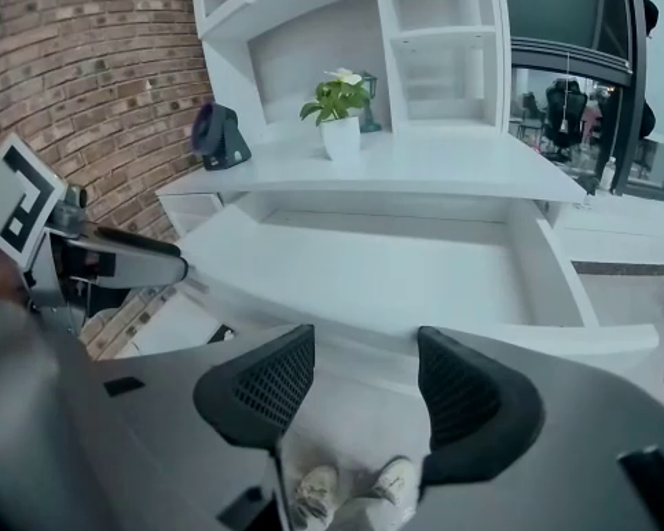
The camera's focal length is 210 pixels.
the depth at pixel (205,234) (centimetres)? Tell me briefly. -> About 38.9 cm from the camera.
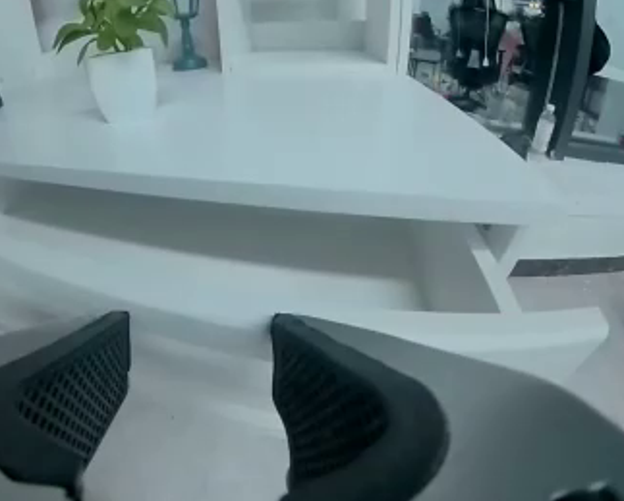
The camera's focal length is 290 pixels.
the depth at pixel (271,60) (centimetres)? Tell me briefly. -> About 45.4 cm from the camera.
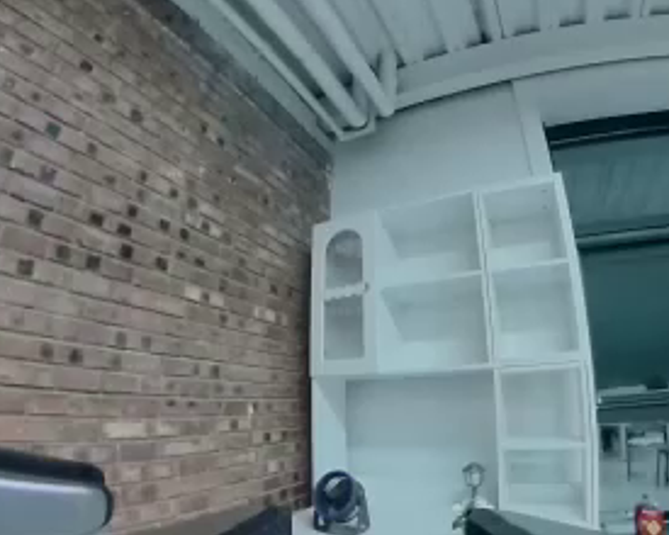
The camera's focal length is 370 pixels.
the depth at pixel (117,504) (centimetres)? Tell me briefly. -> About 77.3 cm from the camera.
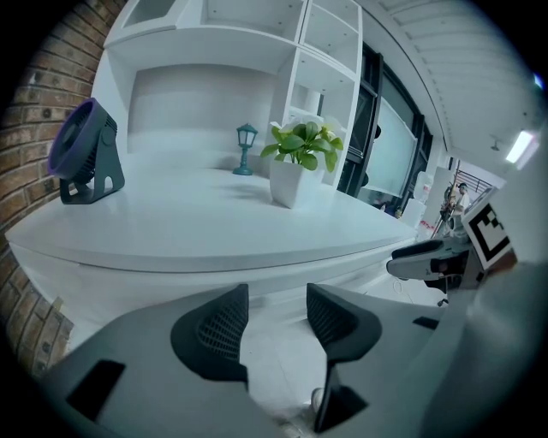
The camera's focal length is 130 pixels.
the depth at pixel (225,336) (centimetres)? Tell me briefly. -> About 6.1 cm from the camera.
